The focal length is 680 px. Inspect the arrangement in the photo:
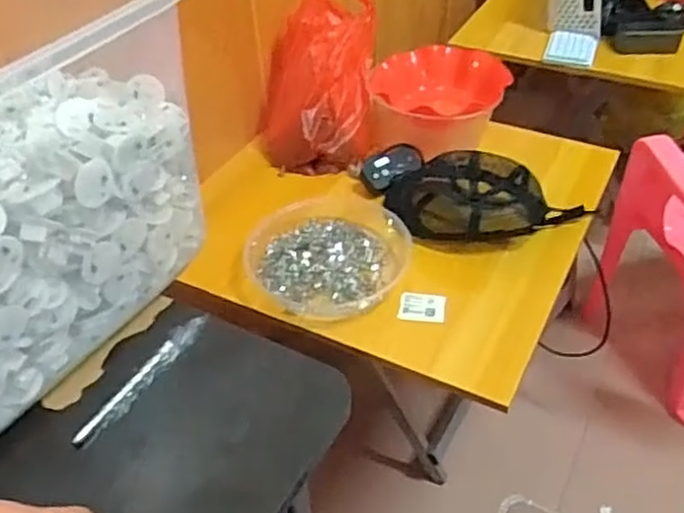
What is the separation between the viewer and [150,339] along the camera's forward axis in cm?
57.7

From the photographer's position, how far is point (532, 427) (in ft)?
4.174

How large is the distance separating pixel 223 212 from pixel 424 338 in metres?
0.371

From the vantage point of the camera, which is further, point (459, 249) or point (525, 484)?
point (525, 484)

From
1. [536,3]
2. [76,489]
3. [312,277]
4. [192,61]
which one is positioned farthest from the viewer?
[536,3]

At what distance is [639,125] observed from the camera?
1.845 metres

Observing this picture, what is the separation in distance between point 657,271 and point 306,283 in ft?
3.467

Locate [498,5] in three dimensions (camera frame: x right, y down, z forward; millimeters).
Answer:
(417, -667, 1806)

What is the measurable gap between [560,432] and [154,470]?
0.993 metres

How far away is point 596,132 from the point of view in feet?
6.362

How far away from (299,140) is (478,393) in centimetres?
55.5

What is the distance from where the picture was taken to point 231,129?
1192mm

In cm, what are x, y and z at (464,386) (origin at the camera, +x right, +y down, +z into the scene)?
(14.7, 15.6, 81.7)

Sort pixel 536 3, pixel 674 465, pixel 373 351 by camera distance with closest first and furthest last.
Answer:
1. pixel 373 351
2. pixel 674 465
3. pixel 536 3

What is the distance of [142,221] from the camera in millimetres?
536

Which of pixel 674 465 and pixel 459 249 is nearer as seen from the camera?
pixel 459 249

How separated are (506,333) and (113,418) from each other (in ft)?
1.732

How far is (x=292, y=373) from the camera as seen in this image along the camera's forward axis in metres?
0.534

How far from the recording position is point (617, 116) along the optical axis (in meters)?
1.876

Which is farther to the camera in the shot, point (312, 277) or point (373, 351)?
point (312, 277)

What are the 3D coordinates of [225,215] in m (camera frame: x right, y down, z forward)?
(-0.174, -0.061, 1.032)

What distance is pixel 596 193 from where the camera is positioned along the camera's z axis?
1.099 metres

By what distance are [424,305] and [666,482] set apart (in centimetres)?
66.2
